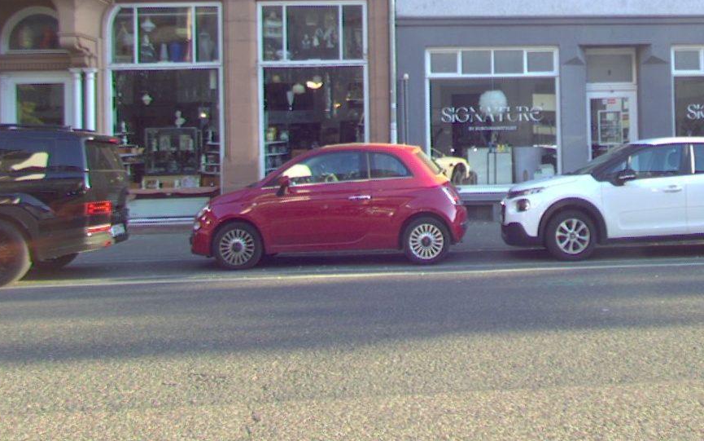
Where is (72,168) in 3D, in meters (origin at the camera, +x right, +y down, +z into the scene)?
(-3.07, -0.60, 9.69)

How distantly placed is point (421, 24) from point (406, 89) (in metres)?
1.13

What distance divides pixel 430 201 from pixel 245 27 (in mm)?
5841

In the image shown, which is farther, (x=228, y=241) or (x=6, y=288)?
(x=228, y=241)

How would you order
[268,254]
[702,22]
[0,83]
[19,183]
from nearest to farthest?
[19,183], [268,254], [702,22], [0,83]

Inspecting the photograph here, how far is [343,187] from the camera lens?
10072mm

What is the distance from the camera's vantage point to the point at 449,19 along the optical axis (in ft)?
45.0

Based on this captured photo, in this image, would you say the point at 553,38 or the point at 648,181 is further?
the point at 553,38

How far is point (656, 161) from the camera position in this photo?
10886mm

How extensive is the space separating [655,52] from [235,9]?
7363mm

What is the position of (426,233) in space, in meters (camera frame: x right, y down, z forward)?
(0.92, 0.16, 9.93)

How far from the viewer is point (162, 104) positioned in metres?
25.5

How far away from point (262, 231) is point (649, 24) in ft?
25.8

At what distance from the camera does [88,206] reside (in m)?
9.75

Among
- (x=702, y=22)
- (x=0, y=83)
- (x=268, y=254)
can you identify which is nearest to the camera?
(x=268, y=254)

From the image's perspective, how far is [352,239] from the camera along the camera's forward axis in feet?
33.1

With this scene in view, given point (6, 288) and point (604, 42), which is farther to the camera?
point (604, 42)

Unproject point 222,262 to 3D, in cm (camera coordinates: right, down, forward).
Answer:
(-150, 45, 1024)

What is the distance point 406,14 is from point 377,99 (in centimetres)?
153

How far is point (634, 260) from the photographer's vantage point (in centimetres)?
968

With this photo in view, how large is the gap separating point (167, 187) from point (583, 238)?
7.87 metres

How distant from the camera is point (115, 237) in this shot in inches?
415

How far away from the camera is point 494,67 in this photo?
45.6ft
